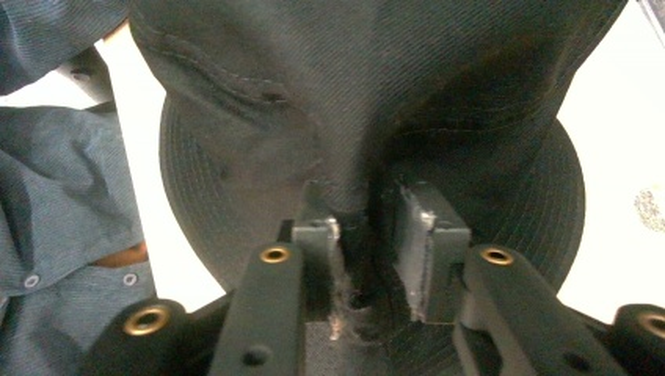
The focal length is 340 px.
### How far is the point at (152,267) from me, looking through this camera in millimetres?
354

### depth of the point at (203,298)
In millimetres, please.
346

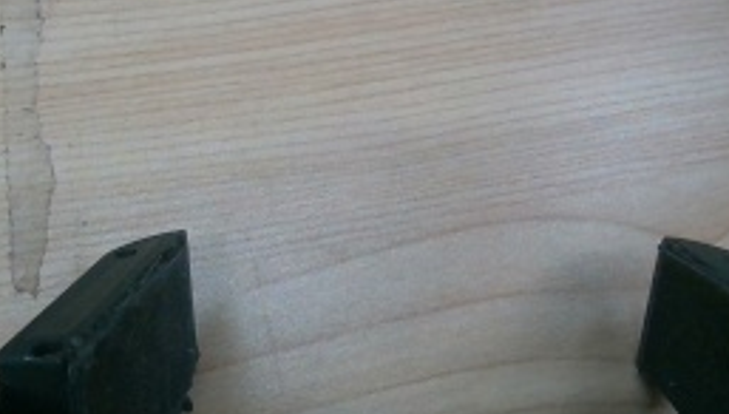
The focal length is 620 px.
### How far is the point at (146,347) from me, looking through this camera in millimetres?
77

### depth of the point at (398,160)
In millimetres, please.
124

